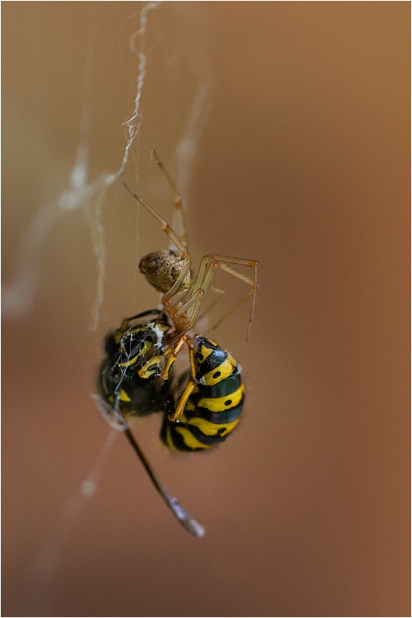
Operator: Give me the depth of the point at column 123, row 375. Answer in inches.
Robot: 2.3 inches.
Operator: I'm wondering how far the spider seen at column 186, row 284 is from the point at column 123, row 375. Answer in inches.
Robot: ~0.3 inches
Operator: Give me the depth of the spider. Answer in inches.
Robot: Estimated at 2.3 inches.
